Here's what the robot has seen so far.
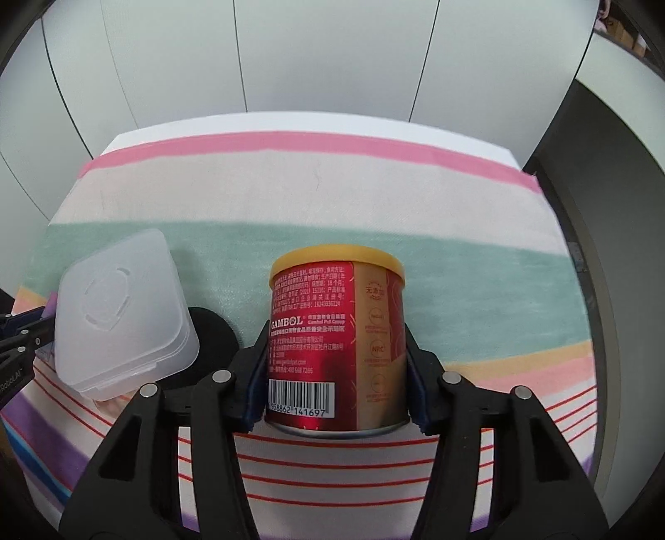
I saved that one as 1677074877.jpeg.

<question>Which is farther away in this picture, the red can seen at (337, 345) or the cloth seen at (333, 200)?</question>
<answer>The cloth.</answer>
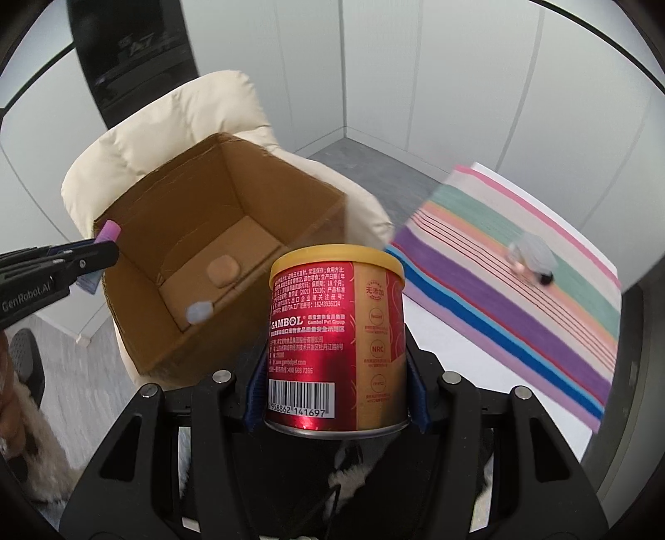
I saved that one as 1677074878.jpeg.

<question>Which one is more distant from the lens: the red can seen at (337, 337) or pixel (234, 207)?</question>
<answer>Pixel (234, 207).</answer>
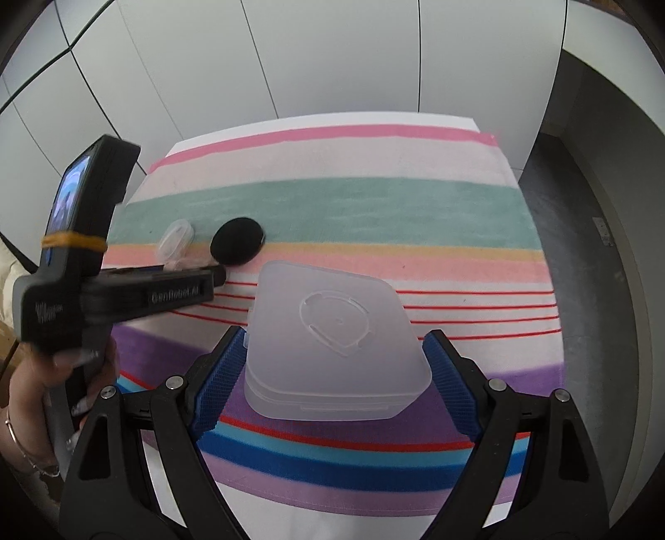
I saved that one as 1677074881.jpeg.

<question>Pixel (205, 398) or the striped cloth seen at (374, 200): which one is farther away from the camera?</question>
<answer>The striped cloth seen at (374, 200).</answer>
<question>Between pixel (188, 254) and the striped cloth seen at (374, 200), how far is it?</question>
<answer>205 mm.</answer>
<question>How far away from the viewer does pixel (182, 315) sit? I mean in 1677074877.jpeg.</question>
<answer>91 mm.</answer>
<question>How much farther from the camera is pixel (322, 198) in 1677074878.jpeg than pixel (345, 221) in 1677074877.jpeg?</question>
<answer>130 mm.</answer>
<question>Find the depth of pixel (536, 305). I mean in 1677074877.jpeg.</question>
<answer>137 mm.</answer>
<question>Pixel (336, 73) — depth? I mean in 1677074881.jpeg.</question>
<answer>590 mm.</answer>
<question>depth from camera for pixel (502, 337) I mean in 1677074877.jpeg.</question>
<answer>126 mm.</answer>
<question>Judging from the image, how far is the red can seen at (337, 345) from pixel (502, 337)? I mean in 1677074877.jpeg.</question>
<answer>114 mm.</answer>
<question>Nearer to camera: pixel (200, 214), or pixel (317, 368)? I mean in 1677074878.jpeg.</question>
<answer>Pixel (317, 368).</answer>
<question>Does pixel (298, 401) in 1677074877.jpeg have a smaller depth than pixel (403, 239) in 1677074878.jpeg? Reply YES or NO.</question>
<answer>YES.</answer>
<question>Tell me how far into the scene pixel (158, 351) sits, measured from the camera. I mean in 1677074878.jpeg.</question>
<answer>231 mm.</answer>
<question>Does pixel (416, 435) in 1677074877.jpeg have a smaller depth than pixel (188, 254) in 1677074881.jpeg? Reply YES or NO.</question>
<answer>YES.</answer>
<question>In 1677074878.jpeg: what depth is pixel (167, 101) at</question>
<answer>383 mm.</answer>
